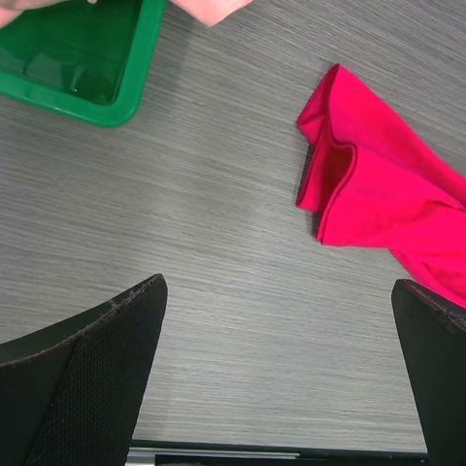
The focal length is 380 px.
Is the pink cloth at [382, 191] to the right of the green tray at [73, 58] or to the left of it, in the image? right
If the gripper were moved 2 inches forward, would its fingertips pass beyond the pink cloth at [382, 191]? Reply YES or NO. NO
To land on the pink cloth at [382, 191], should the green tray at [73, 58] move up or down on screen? down
